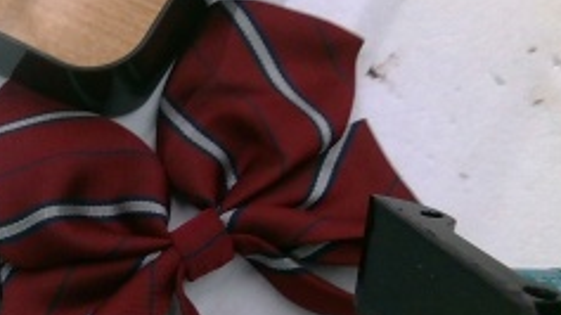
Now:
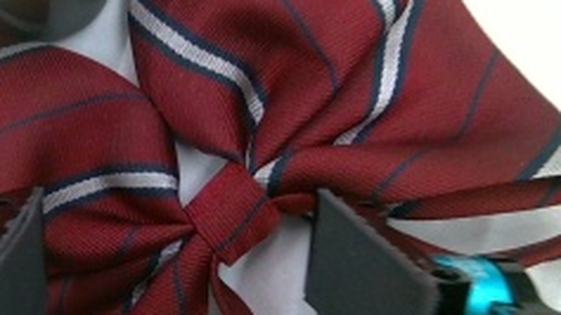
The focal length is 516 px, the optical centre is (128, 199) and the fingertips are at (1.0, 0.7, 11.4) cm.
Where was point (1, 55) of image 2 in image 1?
[68, 115]
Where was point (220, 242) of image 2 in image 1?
[188, 255]
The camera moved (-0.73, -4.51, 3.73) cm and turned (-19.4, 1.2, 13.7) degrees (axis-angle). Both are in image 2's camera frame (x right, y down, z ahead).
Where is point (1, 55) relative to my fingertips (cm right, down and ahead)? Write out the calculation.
Same point in image 1: (68, 115)
Lens distortion: small
Without the rotation = (68, 115) rotated by (19.4, -1.2, -13.7) degrees = (6, -60)
Disparity in y = -60 - 55 = -115 px
Pixels from centre = -60 - 199 = -259 px
Depth = (focal length × move down - pixels from centre × move ahead) / disparity = (516 × (-4.51) - (-259) × 3.73) / (-115) = (-2327.16 - (-966.07)) / (-115) = -1361.09 / (-115) = 11.8 cm
Right of the camera = (x - centre x) × depth / focal length = (1 - 128) × 11.8 / 516 = -2.9 cm
Down from the camera = (y - centre y) × depth / focal length = (55 - 199) × 11.8 / 516 = -3.3 cm
Offset = (right, down, depth) - fingertips = (-2.9, -3.3, 11.8) - (1.0, 0.7, 11.4) = (-3.9, -4.0, 0.4) cm
Between the fingers? no
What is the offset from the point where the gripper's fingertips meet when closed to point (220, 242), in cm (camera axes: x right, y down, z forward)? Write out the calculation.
Same point in image 1: (188, 255)
Lens distortion: small
Without the rotation = (188, 255) rotated by (19.4, -1.2, -13.7) degrees = (169, 65)
Disparity in y = 65 - 242 = -177 px
Pixels from centre = 65 - 199 = -134 px
Depth = (focal length × move down - pixels from centre × move ahead) / disparity = (516 × (-4.51) - (-134) × 3.73) / (-177) = (-2327.16 - (-499.82)) / (-177) = -1827.34 / (-177) = 10.3 cm
Right of the camera = (x - centre x) × depth / focal length = (220 - 128) × 10.3 / 516 = 1.8 cm
Down from the camera = (y - centre y) × depth / focal length = (242 - 199) × 10.3 / 516 = 0.9 cm
Offset = (right, down, depth) - fingertips = (1.8, 0.9, 10.3) - (1.0, 0.7, 11.4) = (0.8, 0.2, -1.1) cm
Between the fingers? yes
